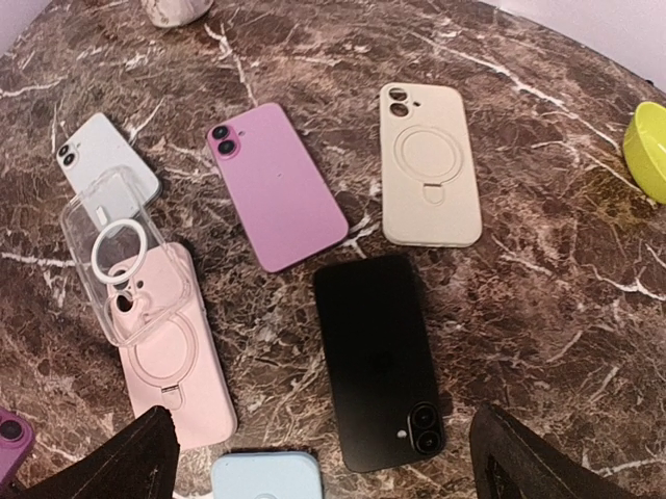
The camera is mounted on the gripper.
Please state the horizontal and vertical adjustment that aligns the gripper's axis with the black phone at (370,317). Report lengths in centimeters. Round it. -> It's 3 centimeters to the right and 6 centimeters down.
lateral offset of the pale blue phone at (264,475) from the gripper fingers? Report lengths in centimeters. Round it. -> It comes to 4 centimeters to the left.
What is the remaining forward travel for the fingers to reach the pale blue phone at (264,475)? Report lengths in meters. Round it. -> The pale blue phone at (264,475): 0.06 meters.
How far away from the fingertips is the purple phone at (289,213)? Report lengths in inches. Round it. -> 7 inches in a straight line.
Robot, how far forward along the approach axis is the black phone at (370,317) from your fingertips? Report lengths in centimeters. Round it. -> Looks like 13 centimeters.
